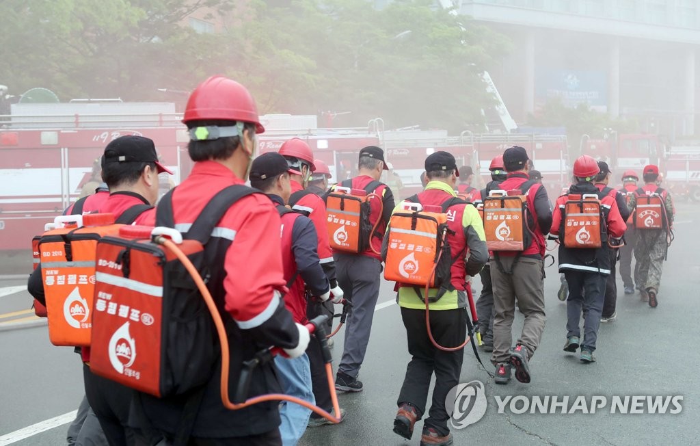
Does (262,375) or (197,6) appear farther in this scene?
(197,6)

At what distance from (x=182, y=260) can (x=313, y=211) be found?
3022 mm

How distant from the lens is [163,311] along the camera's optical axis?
2.21m

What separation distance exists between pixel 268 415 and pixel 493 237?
4.23 metres

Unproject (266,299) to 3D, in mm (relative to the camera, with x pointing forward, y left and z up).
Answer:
(2283, 262, -240)

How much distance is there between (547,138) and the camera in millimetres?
26391

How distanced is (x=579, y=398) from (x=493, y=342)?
65.0 inches

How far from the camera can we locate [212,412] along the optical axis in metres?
2.38

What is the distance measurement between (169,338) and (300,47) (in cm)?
2539

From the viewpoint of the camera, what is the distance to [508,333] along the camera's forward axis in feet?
21.4

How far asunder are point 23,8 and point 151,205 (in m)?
17.8

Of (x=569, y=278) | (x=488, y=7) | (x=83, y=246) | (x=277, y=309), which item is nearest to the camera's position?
(x=277, y=309)

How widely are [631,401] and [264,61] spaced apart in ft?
64.4

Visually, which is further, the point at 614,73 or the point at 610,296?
the point at 614,73

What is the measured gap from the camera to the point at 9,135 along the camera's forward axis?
1407 centimetres

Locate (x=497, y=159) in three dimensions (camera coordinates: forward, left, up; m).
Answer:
(8.13, -1.65, 0.70)

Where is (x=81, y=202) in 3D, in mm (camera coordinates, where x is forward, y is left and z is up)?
(4355, 1603, 120)

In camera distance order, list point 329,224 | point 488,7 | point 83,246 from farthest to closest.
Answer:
point 488,7 > point 329,224 > point 83,246

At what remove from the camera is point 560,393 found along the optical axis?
19.6 feet

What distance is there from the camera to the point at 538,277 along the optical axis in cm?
649

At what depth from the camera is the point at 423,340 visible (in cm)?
489

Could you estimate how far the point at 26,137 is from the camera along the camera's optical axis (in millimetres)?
14227
